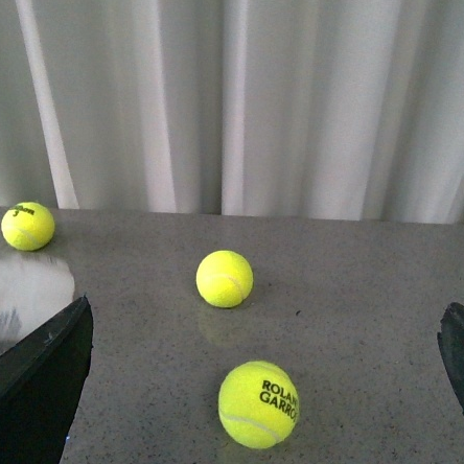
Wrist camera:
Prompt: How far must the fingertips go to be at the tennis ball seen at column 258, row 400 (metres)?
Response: 0.260

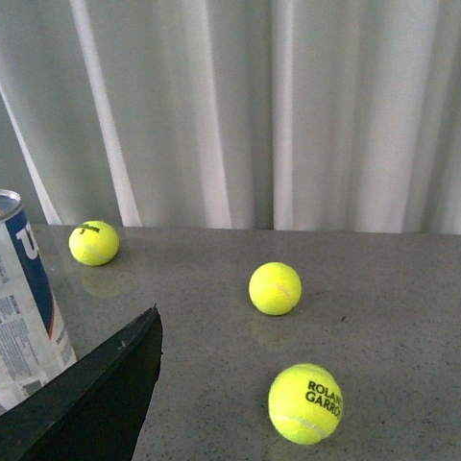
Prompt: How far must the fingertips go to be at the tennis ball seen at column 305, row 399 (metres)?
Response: 0.257

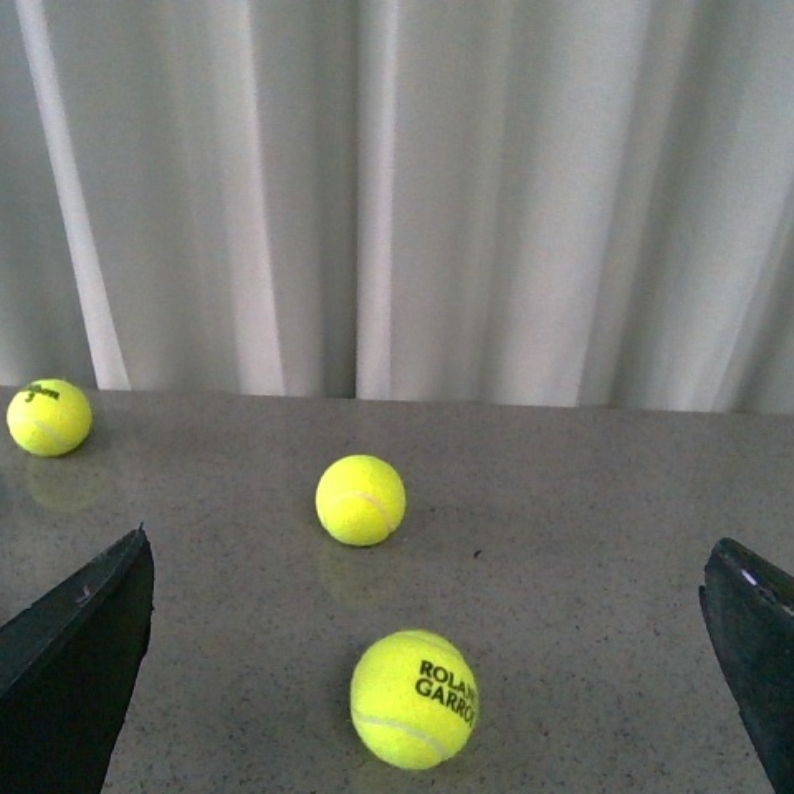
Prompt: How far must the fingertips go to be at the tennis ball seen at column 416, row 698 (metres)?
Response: 0.259

